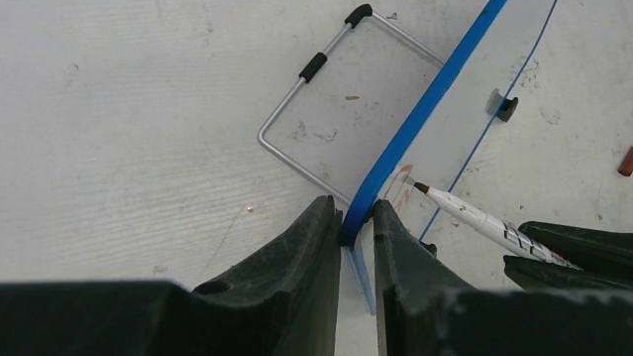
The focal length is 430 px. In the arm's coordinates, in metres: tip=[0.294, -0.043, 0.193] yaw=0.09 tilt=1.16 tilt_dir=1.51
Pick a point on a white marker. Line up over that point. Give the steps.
White marker: at (486, 223)
Going straight down, the gripper lands at: (354, 207)
Error right in the picture ≈ 0.068 m
Error up in the picture ≈ -0.001 m
Picture right, in the arm's axes = (cos(yaw), sin(yaw)) = (cos(0.09), sin(0.09)) = (0.996, 0.090)
Picture up, in the arm's axes = (-sin(yaw), cos(yaw)) = (-0.090, 0.996)
Move = error right × picture right + error up × picture up = 0.068 × (0.996, 0.090) + (-0.001) × (-0.090, 0.996) = (0.068, 0.005) m
Goal = tip + move = (0.294, -0.043) + (0.068, 0.005) = (0.362, -0.038) m
Length of the move = √(0.068² + 0.005²) = 0.068 m
Lined up to begin with (within 0.02 m)? 0.068 ≥ 0.02, so no
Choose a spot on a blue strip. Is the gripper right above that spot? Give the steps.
Blue strip: at (398, 144)
Going straight down, the gripper lands at: (354, 207)
Error right in the picture ≈ 0.008 m
Error up in the picture ≈ 0.017 m
Picture right, in the arm's axes = (cos(yaw), sin(yaw)) = (cos(0.09), sin(0.09)) = (0.996, 0.090)
Picture up, in the arm's axes = (-sin(yaw), cos(yaw)) = (-0.090, 0.996)
Move = error right × picture right + error up × picture up = 0.008 × (0.996, 0.090) + 0.017 × (-0.090, 0.996) = (0.006, 0.018) m
Goal = tip + move = (0.294, -0.043) + (0.006, 0.018) = (0.300, -0.025) m
Length of the move = √(0.006² + 0.018²) = 0.019 m
Lined up (within 0.02 m)? 0.019 < 0.02, so yes
